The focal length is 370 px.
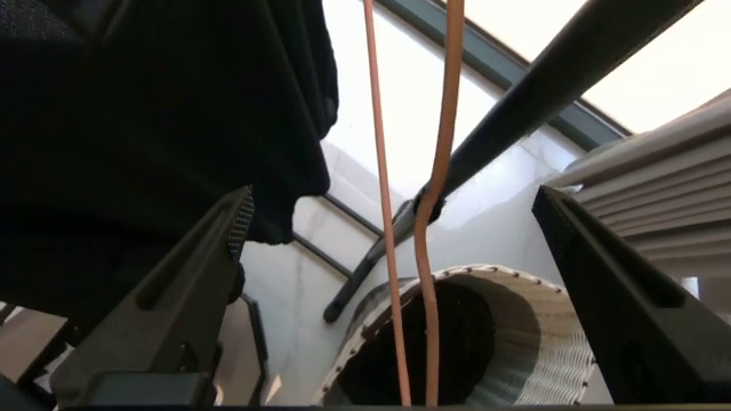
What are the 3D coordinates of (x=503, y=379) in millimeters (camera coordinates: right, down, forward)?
(307, 384, 797)

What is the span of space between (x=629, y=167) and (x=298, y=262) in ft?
2.879

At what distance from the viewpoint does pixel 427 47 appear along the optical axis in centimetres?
117.0

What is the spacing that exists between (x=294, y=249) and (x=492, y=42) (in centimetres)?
87.0

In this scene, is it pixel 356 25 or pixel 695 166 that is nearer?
pixel 695 166

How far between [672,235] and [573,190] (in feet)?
0.874

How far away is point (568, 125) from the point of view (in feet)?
3.821

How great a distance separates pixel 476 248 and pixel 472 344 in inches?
11.09

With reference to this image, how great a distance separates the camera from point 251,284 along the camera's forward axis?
3.321 ft

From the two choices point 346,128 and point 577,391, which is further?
point 346,128

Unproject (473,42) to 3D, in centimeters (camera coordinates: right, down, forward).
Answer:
(34.1, -49.5, 113.0)

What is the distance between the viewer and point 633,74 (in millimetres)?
1042

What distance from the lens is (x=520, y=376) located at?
0.755m

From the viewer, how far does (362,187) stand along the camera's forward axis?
1.075m

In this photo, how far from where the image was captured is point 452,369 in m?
0.974

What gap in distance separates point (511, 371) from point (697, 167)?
1.841 feet

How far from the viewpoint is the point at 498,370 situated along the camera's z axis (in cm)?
83.4

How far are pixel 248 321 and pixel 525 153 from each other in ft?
3.128

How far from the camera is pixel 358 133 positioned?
1098 mm

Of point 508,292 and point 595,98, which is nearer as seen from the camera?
point 508,292

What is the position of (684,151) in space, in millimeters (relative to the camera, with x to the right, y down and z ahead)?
(658, -107, 742)
